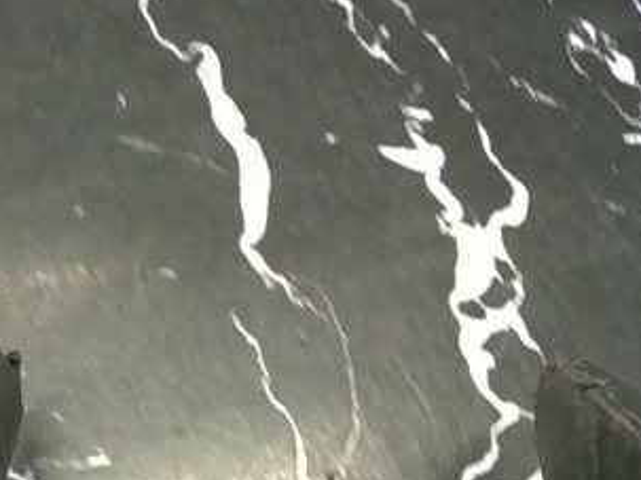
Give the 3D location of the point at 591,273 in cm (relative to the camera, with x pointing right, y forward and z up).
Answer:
(5.7, 19.5, -0.7)

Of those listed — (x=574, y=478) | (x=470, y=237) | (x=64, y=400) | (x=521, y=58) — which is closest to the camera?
(x=574, y=478)

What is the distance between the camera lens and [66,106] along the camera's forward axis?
0.195 metres

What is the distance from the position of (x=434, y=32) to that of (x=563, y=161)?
1.68 inches

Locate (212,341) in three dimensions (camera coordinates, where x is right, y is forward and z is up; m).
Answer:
(-0.021, 0.177, -0.020)

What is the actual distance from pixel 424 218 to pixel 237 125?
4.5 centimetres

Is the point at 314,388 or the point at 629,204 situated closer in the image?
the point at 314,388

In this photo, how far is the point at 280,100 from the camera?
20.3cm

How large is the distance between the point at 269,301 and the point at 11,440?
0.058m

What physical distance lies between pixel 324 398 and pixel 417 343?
2.2cm

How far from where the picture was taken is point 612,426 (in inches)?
4.39

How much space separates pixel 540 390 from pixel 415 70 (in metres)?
0.090

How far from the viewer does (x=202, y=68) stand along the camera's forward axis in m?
0.203

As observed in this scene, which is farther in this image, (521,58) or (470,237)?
(521,58)

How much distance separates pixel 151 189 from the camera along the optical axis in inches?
7.45

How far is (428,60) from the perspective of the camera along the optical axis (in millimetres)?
212

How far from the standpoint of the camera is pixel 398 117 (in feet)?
0.671

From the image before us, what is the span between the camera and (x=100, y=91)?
0.197 m

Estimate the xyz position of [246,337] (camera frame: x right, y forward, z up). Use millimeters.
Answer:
(-14, 179, -19)

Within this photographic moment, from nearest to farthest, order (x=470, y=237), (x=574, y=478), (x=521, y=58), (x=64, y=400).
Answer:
(x=574, y=478) < (x=64, y=400) < (x=470, y=237) < (x=521, y=58)

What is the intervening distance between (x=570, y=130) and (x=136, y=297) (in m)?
0.104

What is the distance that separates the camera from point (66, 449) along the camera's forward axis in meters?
0.165
